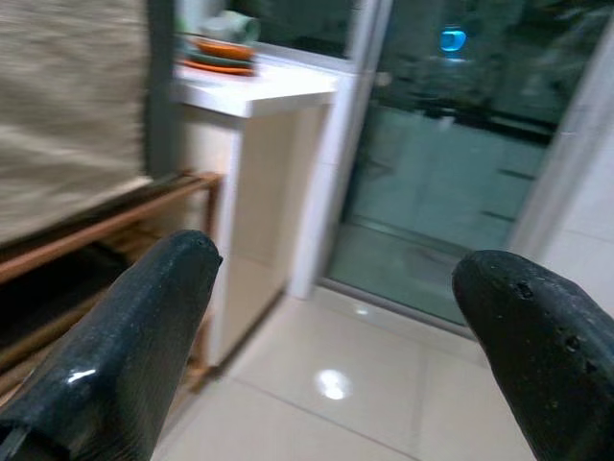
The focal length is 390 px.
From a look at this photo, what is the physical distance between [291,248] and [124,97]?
793mm

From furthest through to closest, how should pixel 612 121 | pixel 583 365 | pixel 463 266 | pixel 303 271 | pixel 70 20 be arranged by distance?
pixel 303 271
pixel 612 121
pixel 70 20
pixel 463 266
pixel 583 365

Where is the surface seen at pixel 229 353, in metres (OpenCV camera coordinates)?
(-0.219, 0.369, 1.111)

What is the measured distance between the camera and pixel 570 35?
3.247 feet

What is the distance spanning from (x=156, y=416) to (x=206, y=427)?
97.4 cm

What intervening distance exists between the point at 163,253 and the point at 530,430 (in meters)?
0.08

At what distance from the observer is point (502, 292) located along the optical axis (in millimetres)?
81

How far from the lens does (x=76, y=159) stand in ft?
1.55

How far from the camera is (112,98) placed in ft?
1.62

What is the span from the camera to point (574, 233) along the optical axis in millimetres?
1001

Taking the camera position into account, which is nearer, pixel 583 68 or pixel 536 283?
pixel 536 283

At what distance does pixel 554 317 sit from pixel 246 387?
3.473 ft

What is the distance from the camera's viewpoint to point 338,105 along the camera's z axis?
111.3 centimetres

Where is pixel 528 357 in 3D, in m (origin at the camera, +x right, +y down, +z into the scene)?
(0.043, 0.026, 0.075)

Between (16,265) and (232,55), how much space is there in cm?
76.4

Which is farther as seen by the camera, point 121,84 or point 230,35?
point 230,35

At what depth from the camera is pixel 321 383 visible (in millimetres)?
1072

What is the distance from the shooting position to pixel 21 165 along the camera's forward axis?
41.5 centimetres

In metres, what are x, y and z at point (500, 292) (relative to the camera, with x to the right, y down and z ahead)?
(0.041, 0.014, 0.081)

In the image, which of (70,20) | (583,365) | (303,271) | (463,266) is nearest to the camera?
(583,365)

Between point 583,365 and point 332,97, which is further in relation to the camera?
point 332,97

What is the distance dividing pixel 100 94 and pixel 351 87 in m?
0.76

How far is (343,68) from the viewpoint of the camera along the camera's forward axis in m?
1.09
